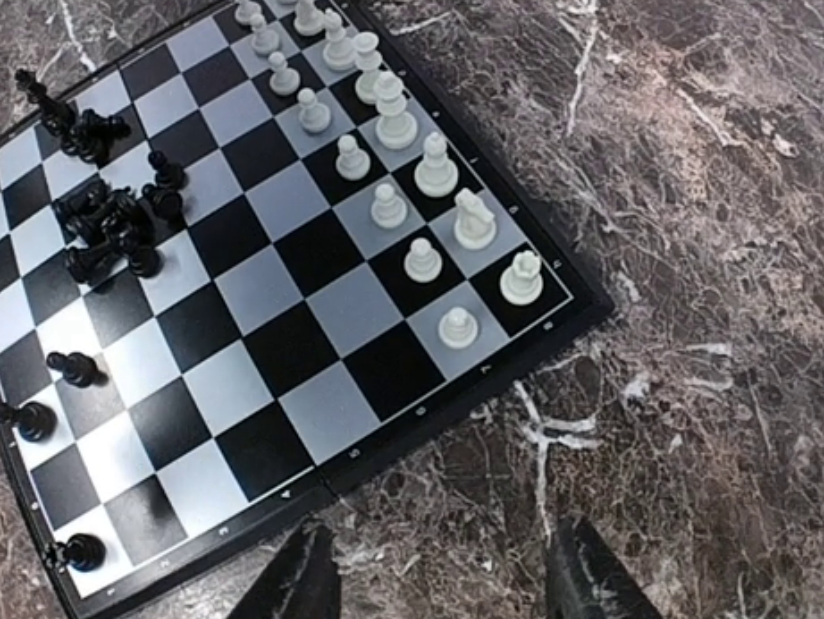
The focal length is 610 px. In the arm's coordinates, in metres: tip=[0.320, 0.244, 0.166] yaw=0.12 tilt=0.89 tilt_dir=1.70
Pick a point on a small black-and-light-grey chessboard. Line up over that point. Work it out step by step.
Small black-and-light-grey chessboard: pixel (281, 367)
Going straight down, the gripper lands at: (447, 523)
Error right in the picture ~ -0.069 m
Error up in the picture ~ 0.063 m
Picture right, in the arm's axes = (cos(yaw), sin(yaw)) = (cos(0.12), sin(0.12)) = (0.993, 0.120)
Picture up, in the arm's axes = (-sin(yaw), cos(yaw)) = (-0.120, 0.993)
Move = error right * picture right + error up * picture up = -0.069 * (0.993, 0.120) + 0.063 * (-0.120, 0.993) = (-0.076, 0.054) m
Goal = tip + move = (0.320, 0.244) + (-0.076, 0.054) = (0.244, 0.298) m
Length of the move = sqrt((-0.076)**2 + 0.054**2) = 0.093 m
Already lined up (within 0.02 m)? 0.093 >= 0.02, so no
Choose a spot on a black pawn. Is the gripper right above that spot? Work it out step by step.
Black pawn: pixel (83, 551)
Going straight down, the gripper lands at: (447, 523)
Error right in the picture ~ -0.153 m
Error up in the picture ~ -0.027 m
Picture right, in the arm's axes = (cos(yaw), sin(yaw)) = (cos(0.12), sin(0.12)) = (0.993, 0.120)
Picture up, in the arm's axes = (-sin(yaw), cos(yaw)) = (-0.120, 0.993)
Move = error right * picture right + error up * picture up = -0.153 * (0.993, 0.120) + (-0.027) * (-0.120, 0.993) = (-0.149, -0.045) m
Goal = tip + move = (0.320, 0.244) + (-0.149, -0.045) = (0.171, 0.199) m
Length of the move = sqrt((-0.149)**2 + (-0.045)**2) = 0.156 m
Lined up (within 0.02 m)? 0.156 >= 0.02, so no
